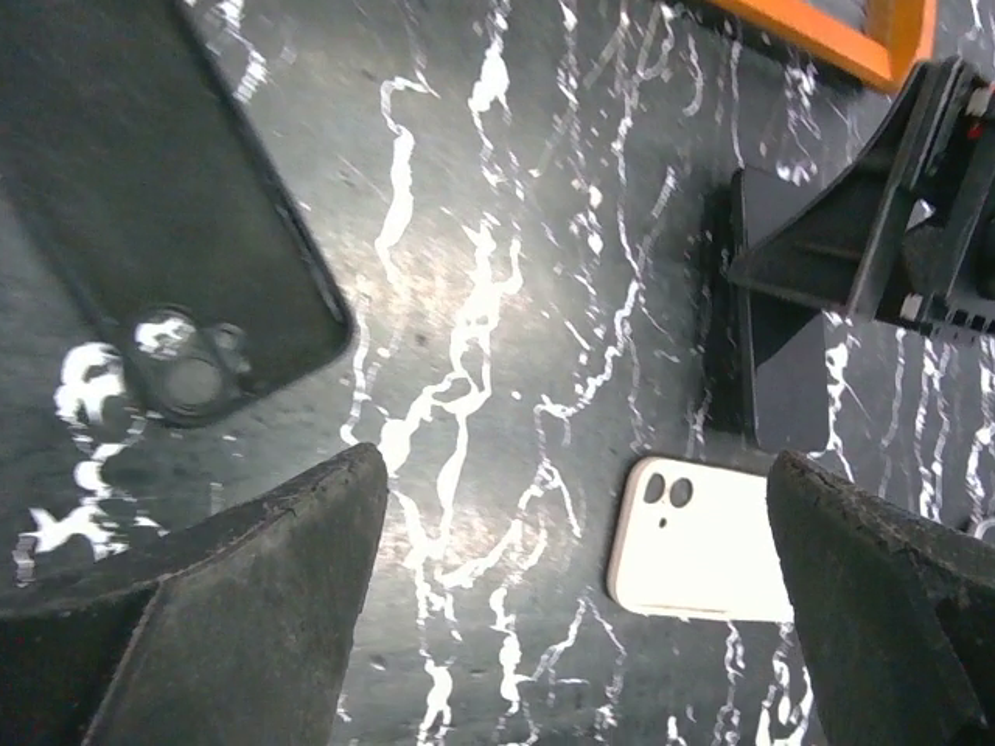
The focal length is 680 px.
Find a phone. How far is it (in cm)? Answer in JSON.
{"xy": [154, 205], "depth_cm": 23.1}
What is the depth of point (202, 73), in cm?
23.5
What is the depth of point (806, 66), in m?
0.382
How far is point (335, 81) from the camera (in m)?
0.262
